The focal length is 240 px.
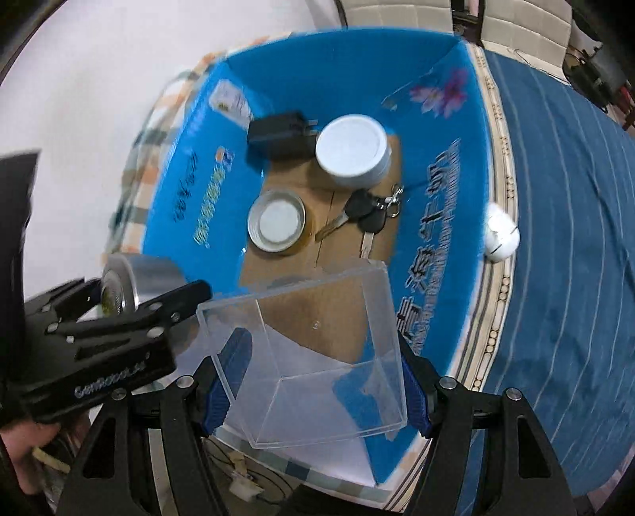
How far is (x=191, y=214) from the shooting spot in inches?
8.13

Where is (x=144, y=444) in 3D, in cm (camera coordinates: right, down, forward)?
(-5.6, 5.7, 4.9)

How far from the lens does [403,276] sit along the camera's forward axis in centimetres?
18.0

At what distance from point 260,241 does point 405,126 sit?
0.569 ft

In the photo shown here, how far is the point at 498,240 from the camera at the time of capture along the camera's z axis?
16.5 cm

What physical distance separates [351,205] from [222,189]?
12.8cm

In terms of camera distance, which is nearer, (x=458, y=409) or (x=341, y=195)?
(x=458, y=409)

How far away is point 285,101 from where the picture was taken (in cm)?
21.1

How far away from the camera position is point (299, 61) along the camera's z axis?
6.46 inches

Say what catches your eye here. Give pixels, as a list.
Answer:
- clear cube [314,357]

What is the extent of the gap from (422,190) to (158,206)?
0.223m

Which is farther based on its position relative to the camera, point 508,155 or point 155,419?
point 508,155

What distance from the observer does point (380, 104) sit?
18.5 centimetres

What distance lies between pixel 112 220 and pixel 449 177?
0.450 meters

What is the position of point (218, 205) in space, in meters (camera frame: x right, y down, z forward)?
(-0.097, -0.064, 0.226)

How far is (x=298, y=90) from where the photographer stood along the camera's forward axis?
0.641 ft

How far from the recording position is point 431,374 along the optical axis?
7.7cm

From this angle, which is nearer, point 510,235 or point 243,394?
point 243,394
